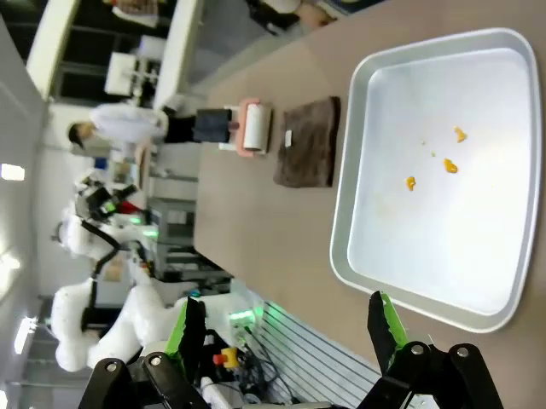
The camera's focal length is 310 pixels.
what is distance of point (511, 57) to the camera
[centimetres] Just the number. 26.1
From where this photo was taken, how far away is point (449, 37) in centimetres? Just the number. 31.6
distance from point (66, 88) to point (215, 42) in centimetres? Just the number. 300.3
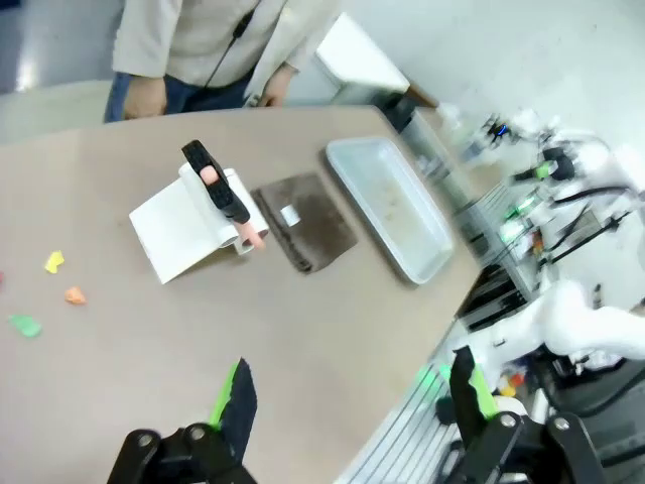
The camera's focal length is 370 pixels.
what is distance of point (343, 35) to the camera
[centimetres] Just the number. 132.8
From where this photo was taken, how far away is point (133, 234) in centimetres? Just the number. 41.3
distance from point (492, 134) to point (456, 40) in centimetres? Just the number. 199.8
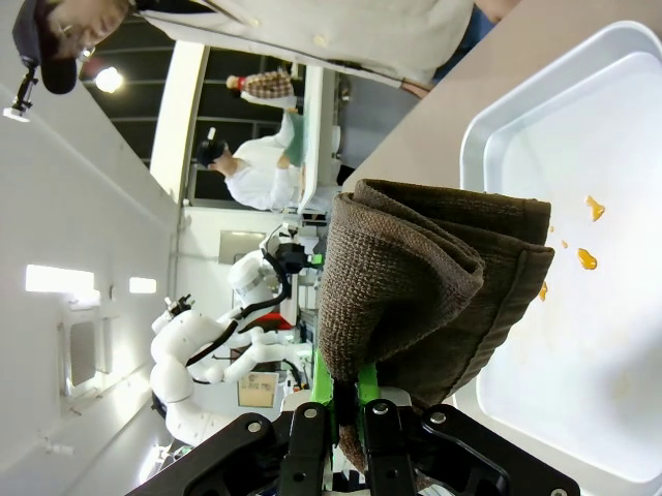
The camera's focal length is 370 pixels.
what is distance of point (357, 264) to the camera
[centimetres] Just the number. 10.8
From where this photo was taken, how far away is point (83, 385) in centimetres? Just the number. 252.0
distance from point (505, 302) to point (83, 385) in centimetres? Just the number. 336.5
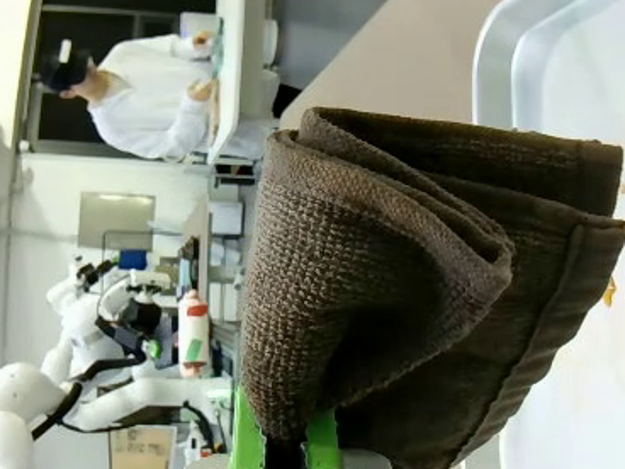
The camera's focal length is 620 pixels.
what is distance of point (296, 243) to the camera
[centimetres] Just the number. 11.2
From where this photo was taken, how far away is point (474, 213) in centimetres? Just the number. 11.9
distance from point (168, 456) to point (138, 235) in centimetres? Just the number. 272.0
